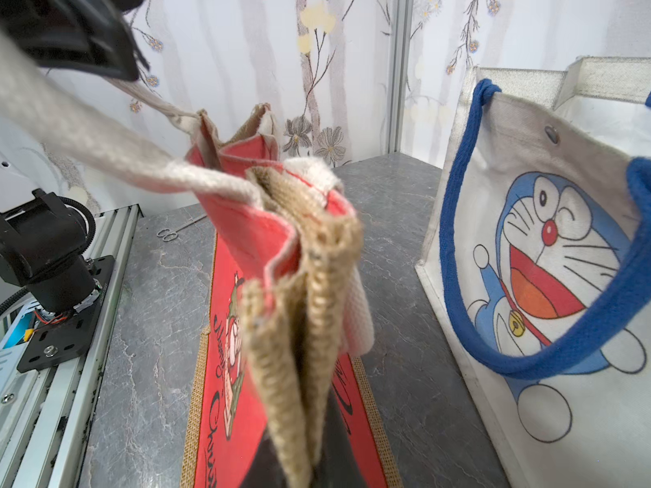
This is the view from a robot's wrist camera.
Q1. Which direction, left or right, aligns the end effector with the canvas bag @ (568, 353)?
A1. Right.

Q2. How far away along the pointing direction is the canvas bag @ (568, 353) from the gripper fingertips?
A2. ~3.5 cm.

